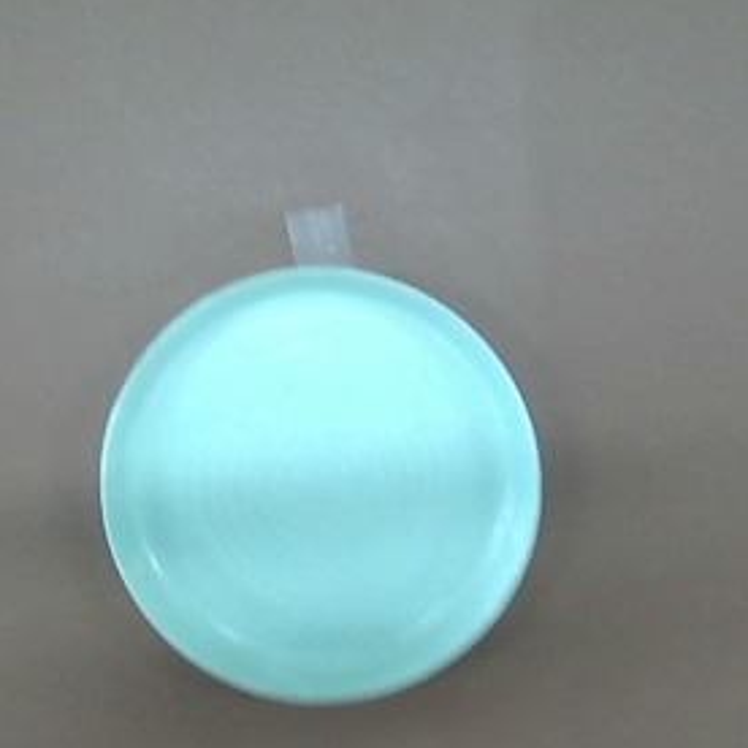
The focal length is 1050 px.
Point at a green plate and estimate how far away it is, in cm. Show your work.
Position in the image: (318, 464)
Edge pixels: (165, 330), (475, 641)
Size in the image = √((475 - 165)² + (641 - 330)²) = 439 px
Real size ≈ 18.6 cm
Depth = focal length · real size / size in the image = 1050 · 18.6 / 439 = 44.5 cm
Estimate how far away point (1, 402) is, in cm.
44.9
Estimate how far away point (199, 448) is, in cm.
44.7
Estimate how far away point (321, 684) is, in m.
0.46
